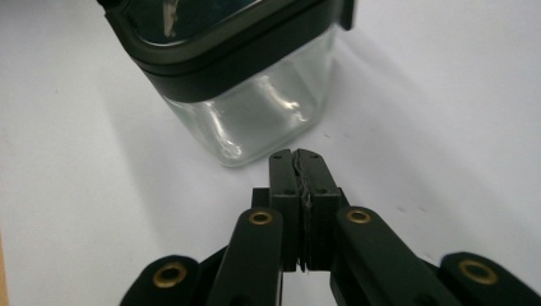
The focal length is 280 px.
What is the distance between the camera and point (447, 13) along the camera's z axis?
18.0 cm

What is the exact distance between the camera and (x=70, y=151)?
0.542 feet

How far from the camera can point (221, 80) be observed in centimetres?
7.9

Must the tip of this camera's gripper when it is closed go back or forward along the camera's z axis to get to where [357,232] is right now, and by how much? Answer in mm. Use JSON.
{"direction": "back", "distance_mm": 49}

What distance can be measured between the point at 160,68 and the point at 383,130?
0.12 m

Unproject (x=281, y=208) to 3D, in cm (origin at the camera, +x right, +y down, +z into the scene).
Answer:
(0.3, 1.5, 7.7)

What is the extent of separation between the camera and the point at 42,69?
0.19 metres

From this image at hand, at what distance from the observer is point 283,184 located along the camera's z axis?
3.25 inches

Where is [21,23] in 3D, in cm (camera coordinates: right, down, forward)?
(-19.3, -10.0, 21.4)

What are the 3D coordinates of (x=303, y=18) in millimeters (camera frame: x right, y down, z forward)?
(9, -39, 79)

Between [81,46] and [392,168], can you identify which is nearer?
[392,168]

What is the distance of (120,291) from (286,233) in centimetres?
10.3

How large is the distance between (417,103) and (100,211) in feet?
0.61

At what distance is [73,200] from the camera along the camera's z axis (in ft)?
0.50

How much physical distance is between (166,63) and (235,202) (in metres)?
0.09

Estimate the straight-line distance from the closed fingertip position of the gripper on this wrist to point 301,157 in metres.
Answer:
0.02

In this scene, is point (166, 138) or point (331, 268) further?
point (166, 138)

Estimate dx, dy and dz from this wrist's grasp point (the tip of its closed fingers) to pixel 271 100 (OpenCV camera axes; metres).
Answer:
(-0.008, -0.037, 0.049)

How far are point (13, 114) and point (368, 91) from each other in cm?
22.6

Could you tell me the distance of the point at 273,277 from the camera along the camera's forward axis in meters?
0.05

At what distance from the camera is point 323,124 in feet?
0.52

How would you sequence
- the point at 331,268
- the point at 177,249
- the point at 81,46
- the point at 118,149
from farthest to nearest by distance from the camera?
1. the point at 81,46
2. the point at 118,149
3. the point at 177,249
4. the point at 331,268

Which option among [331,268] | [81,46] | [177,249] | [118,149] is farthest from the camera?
[81,46]

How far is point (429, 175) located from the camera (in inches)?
5.51

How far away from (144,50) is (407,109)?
0.14 meters

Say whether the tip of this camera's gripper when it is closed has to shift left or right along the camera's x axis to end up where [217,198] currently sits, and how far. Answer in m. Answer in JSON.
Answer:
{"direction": "left", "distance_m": 0.036}
